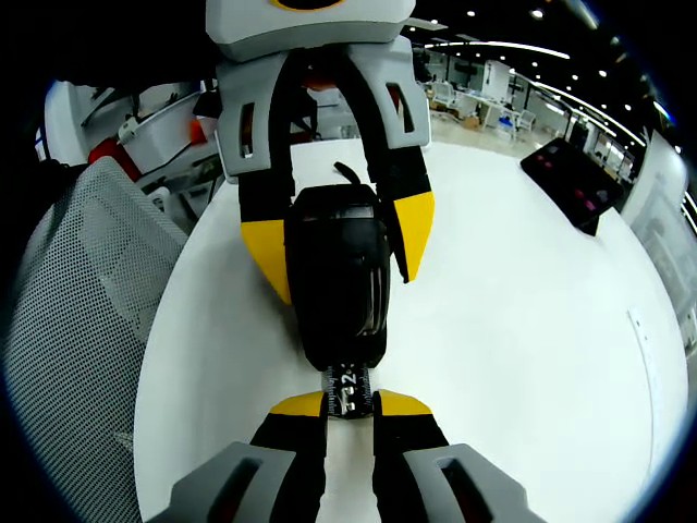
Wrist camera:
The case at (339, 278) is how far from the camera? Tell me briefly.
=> Around 3.7 inches.
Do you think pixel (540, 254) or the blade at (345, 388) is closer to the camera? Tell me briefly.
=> The blade at (345, 388), by the look of it.
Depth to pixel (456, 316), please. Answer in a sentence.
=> Its depth is about 6.1 inches.
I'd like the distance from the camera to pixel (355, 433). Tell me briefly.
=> Around 4.4 inches.
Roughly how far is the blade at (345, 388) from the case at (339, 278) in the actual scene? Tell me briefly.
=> Straight line: 2.5 inches.
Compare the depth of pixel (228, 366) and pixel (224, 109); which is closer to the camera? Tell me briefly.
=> Going with pixel (224, 109).
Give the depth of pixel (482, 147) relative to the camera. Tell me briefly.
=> Depth: 87.5 inches.
